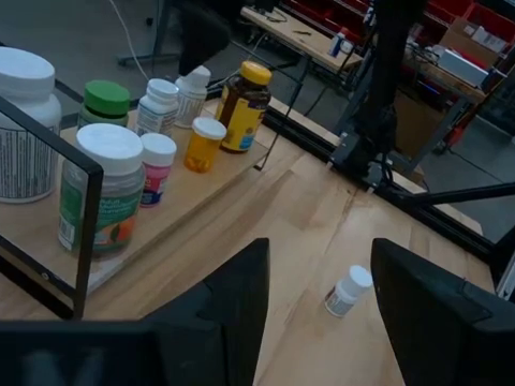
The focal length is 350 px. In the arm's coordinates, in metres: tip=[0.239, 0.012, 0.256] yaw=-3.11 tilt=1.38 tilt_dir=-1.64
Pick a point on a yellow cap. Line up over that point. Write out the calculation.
Yellow cap: pixel (253, 71)
Where the gripper would land: below the picture
Gap right in the picture ≈ -0.042 m
Gap up in the picture ≈ 0.432 m
Picture right, in the arm's axes = (cos(yaw), sin(yaw)) = (cos(-3.11), sin(-3.11)) = (-1.000, -0.032)
Picture up, in the arm's axes = (-sin(yaw), cos(yaw)) = (0.032, -1.000)
Move = gap right · picture right + gap up · picture up = -0.042 · (-1.000, -0.032) + 0.432 · (0.032, -1.000) = (0.056, -0.431) m
Target = tip + move = (0.239, 0.012) + (0.056, -0.431) = (0.295, -0.419) m
Distance to move = √(0.056² + (-0.431)²) = 0.435 m
Lined up already (within 0.02 m)? 0.435 ≥ 0.02, so no
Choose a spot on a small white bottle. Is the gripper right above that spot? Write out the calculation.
Small white bottle: pixel (341, 298)
Where the gripper would land: below the picture
Gap right in the picture ≈ 0.169 m
Gap up in the picture ≈ 0.224 m
Picture right, in the arm's axes = (cos(yaw), sin(yaw)) = (cos(-3.11), sin(-3.11)) = (-1.000, -0.032)
Picture up, in the arm's axes = (-sin(yaw), cos(yaw)) = (0.032, -1.000)
Move = gap right · picture right + gap up · picture up = 0.169 · (-1.000, -0.032) + 0.224 · (0.032, -1.000) = (-0.162, -0.229) m
Target = tip + move = (0.239, 0.012) + (-0.162, -0.229) = (0.077, -0.217) m
Distance to move = √((-0.162)² + (-0.229)²) = 0.281 m
Lined up (within 0.02 m)? 0.281 ≥ 0.02, so no
